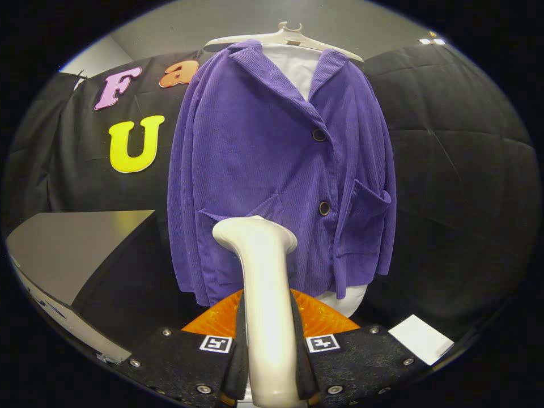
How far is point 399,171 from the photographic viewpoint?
646mm

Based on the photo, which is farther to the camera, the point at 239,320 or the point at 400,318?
the point at 400,318

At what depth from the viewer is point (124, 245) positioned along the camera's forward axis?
19.9cm

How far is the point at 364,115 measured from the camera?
277 millimetres

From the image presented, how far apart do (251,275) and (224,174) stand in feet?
0.618

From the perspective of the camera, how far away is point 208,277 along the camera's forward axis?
278 millimetres

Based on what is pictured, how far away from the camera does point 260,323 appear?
88 mm

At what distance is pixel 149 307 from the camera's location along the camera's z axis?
8.38 inches

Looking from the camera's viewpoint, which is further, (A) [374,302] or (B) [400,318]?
(A) [374,302]

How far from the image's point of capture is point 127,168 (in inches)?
27.38

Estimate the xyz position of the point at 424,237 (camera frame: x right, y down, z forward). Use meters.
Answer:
(0.601, 0.140, 0.535)

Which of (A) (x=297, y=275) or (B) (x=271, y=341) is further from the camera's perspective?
(A) (x=297, y=275)

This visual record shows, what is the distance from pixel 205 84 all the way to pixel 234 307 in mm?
357

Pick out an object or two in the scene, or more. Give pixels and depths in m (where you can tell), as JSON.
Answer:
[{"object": "white hanger", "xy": [287, 37]}, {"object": "purple jacket", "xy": [264, 170], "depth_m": 0.276}, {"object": "grey table", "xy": [71, 249]}, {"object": "garment steamer", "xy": [264, 294], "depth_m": 0.109}, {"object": "black booth wall", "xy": [457, 170]}]

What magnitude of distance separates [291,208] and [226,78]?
10.91 inches

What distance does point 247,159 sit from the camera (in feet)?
0.885

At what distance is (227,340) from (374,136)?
0.377 m

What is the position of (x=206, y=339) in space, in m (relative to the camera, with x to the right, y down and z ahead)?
(-0.030, 0.071, 0.059)
